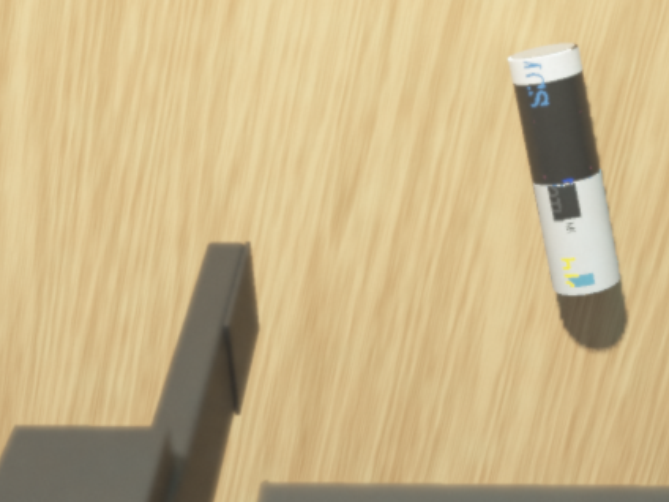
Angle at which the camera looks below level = 73 deg
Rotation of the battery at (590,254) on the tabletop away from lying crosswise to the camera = 77 deg
